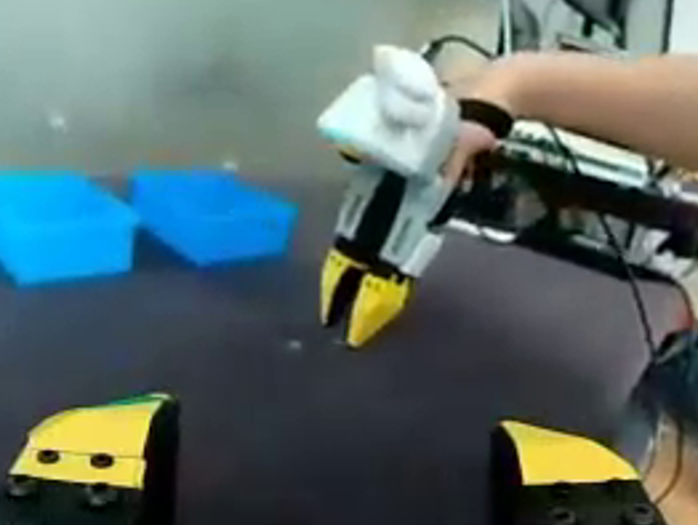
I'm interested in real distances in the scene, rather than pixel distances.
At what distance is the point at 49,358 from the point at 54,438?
0.265 m

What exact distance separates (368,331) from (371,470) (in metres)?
0.133

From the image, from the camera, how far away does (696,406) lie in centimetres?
87.2

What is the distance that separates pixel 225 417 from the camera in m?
0.308

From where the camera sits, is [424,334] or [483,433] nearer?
[483,433]

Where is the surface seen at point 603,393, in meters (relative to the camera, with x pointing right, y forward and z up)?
(0.194, 0.398, -0.106)

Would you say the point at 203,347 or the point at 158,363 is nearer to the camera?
the point at 158,363

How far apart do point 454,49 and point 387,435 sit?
120.4 cm

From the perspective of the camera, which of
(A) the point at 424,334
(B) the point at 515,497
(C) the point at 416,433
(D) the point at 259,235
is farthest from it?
(D) the point at 259,235

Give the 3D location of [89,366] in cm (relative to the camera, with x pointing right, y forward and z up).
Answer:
(-15.7, 31.9, -6.9)

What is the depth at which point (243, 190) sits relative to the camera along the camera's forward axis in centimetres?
62.0

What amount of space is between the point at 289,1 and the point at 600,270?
0.677 m

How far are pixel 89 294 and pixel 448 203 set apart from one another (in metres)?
0.281

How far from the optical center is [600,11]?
3.428 feet

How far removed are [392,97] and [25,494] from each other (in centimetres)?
30.1

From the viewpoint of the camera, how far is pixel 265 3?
2.866ft

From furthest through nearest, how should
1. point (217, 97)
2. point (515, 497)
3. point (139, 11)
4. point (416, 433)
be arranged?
1. point (217, 97)
2. point (139, 11)
3. point (416, 433)
4. point (515, 497)

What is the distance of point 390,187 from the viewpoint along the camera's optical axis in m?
0.411

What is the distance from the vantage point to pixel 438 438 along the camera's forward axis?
32.2cm

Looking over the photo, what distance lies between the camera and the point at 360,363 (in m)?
0.397

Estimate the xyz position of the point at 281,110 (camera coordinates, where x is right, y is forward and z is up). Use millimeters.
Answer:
(-123, 992, 274)

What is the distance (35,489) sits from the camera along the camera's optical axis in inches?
2.96
